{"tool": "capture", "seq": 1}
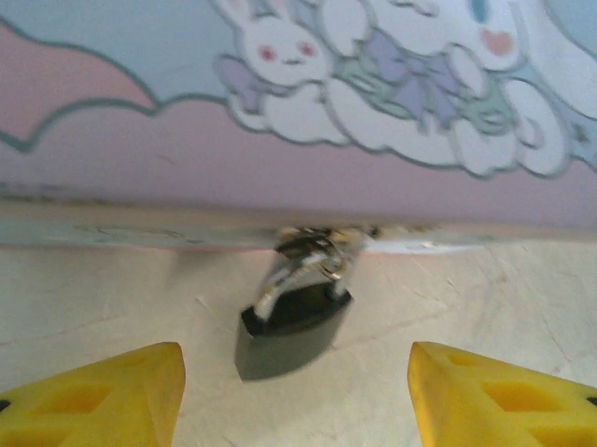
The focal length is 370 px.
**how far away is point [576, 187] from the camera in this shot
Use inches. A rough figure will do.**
3 in

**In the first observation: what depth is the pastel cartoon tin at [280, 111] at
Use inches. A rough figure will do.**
2 in

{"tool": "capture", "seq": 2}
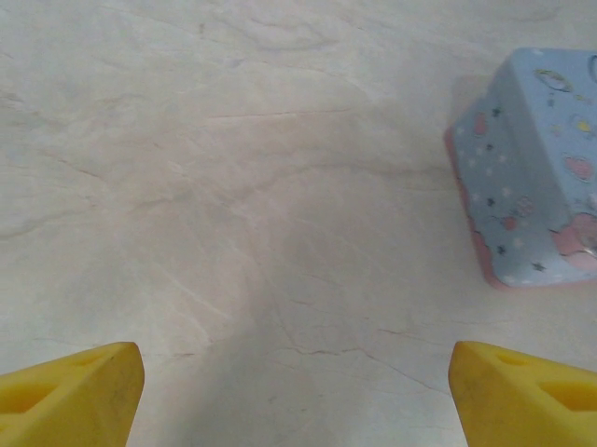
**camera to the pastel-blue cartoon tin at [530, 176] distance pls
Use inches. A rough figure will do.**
8 in

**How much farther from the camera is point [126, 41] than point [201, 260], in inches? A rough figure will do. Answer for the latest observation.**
2 in

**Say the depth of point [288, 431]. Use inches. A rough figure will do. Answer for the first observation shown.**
5 in

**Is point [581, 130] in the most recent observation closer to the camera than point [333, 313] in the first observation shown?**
no

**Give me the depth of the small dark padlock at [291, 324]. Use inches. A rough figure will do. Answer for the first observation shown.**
4 in

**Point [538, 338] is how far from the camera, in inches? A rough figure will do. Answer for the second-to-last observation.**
7 in

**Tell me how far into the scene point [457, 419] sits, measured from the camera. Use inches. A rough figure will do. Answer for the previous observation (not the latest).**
3 in

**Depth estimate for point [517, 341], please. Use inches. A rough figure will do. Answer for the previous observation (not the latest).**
7 in

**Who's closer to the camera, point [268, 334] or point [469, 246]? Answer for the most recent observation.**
point [268, 334]

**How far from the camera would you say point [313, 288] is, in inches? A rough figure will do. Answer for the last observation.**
8 in

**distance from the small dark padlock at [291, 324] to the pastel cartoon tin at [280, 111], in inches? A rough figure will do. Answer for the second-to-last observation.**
2 in

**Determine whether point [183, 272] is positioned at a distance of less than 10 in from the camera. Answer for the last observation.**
yes

